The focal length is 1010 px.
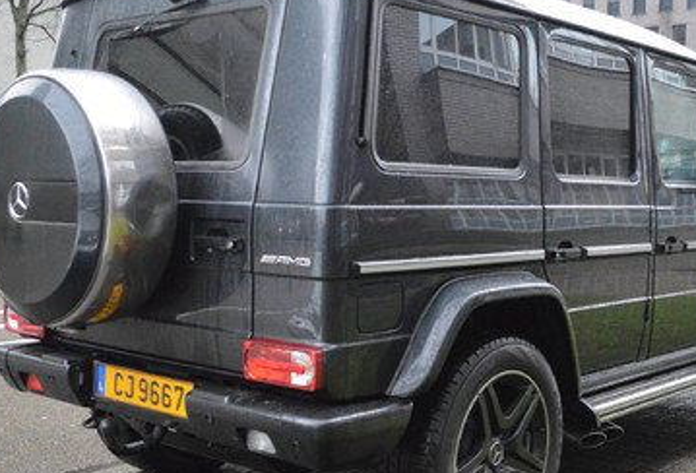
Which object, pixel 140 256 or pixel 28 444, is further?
pixel 28 444

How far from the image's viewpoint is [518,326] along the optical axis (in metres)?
4.04

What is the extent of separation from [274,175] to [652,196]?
7.40ft

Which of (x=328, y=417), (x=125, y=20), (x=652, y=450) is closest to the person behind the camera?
(x=328, y=417)

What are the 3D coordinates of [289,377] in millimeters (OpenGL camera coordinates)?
(-188, -458, -3284)

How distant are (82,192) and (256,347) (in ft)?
2.56

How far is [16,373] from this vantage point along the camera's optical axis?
13.9 feet

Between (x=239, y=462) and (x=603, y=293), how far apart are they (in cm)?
181

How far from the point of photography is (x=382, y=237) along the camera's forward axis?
3374 millimetres

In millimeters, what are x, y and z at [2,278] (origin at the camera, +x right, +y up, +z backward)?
(-1276, -155, -3804)

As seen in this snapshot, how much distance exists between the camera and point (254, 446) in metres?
3.34

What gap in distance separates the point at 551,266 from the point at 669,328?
1251mm

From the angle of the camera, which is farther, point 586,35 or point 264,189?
point 586,35

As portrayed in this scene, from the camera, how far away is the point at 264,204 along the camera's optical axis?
3.40m

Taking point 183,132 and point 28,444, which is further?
point 28,444

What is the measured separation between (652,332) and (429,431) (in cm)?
186

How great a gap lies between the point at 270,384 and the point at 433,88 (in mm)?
1220

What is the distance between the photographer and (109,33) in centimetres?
434

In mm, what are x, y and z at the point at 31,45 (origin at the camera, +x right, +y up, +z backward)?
(-8568, 5186, -27951)

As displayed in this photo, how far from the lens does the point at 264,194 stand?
341 cm

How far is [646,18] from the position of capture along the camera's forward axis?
2483 inches

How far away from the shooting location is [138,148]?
11.4 feet

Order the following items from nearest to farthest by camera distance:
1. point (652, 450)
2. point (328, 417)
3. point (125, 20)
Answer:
point (328, 417) < point (125, 20) < point (652, 450)
